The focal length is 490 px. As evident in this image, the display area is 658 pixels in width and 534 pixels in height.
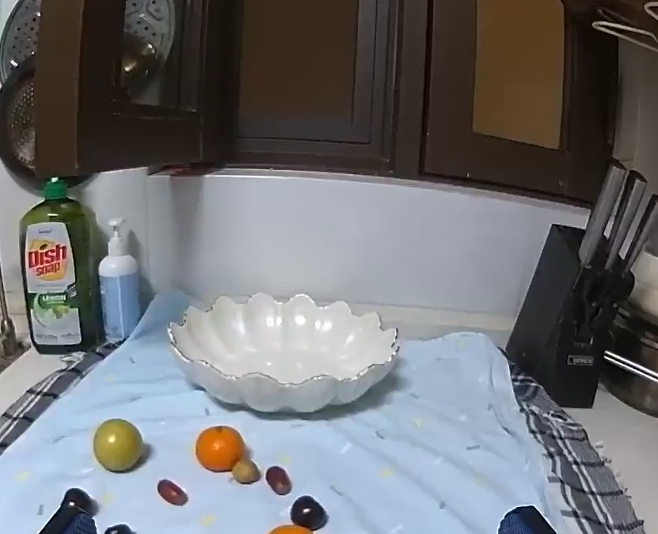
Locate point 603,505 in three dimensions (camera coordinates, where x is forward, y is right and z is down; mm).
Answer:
(390, 283, 222)

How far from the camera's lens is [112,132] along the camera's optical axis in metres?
0.46

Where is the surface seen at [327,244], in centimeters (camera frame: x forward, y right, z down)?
(73.2, -0.2, -3.3)

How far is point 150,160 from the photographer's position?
1.789 feet

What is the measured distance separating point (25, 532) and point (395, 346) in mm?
454

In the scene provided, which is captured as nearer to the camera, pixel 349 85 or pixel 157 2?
pixel 157 2

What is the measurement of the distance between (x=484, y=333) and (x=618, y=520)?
16.30 inches

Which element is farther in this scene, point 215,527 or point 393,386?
point 393,386

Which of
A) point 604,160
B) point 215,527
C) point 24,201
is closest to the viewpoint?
point 215,527

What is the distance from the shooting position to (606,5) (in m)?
0.53

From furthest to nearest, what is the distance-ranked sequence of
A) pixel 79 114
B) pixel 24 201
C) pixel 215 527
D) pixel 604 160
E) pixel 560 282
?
pixel 604 160, pixel 24 201, pixel 560 282, pixel 79 114, pixel 215 527

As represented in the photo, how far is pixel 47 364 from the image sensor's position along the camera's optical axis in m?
0.60

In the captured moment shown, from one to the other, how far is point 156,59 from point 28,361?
47.4 centimetres

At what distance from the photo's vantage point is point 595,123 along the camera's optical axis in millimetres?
761

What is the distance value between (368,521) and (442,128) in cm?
60.9

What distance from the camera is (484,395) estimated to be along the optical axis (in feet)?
1.98

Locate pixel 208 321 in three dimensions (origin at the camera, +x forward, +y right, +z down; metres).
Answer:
(0.659, -0.166, 0.073)

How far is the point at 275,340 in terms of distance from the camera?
692 millimetres

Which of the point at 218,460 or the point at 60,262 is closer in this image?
the point at 218,460

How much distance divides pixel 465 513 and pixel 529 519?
335 millimetres

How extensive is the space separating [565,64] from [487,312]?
1.555ft

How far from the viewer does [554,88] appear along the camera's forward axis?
0.76 meters

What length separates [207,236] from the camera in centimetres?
72.3
